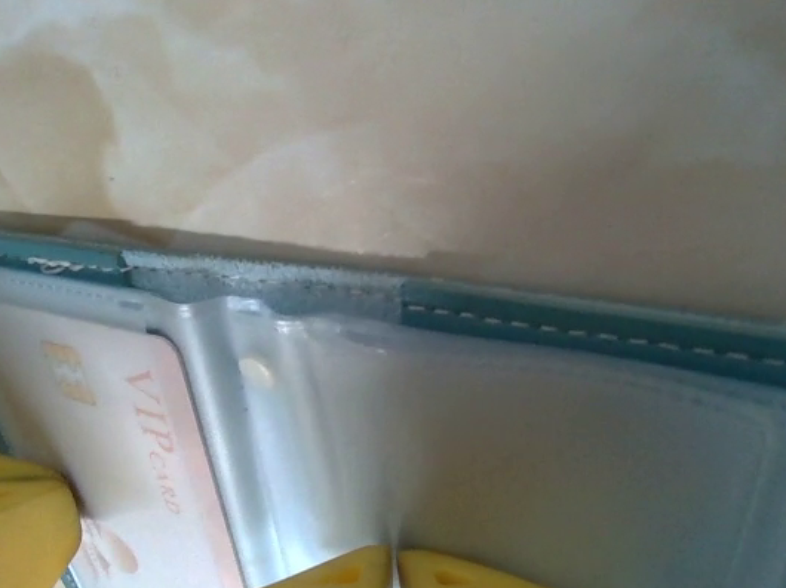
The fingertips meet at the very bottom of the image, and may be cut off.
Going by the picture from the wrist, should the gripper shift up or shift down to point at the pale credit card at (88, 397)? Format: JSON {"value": "up"}
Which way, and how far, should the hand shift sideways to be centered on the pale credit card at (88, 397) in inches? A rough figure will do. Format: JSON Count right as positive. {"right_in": -2}
